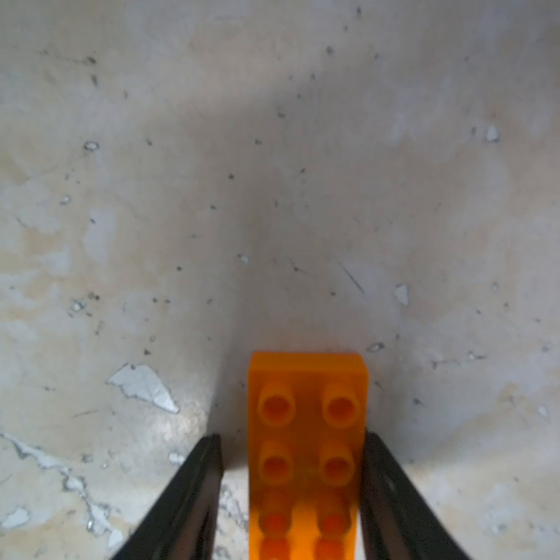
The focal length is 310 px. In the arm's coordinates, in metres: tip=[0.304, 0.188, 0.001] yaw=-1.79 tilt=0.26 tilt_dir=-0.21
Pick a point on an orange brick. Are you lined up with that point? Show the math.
Orange brick: at (307, 412)
Spot straight below the gripper: (278, 453)
Offset right in the picture ~ 0.007 m
Offset up in the picture ~ 0.023 m
Picture right, in the arm's axes = (cos(yaw), sin(yaw)) = (cos(-1.79), sin(-1.79)) = (-0.217, -0.976)
Picture up, in the arm's axes = (-sin(yaw), cos(yaw)) = (0.976, -0.217)
Move = offset right * picture right + offset up * picture up = 0.007 * (-0.217, -0.976) + 0.023 * (0.976, -0.217) = (0.021, -0.012) m
Goal = tip + move = (0.304, 0.188) + (0.021, -0.012) = (0.325, 0.176) m
Distance to move = sqrt(0.021**2 + (-0.012)**2) = 0.024 m
Lined up (within 0.02 m)? 0.024 >= 0.02, so no
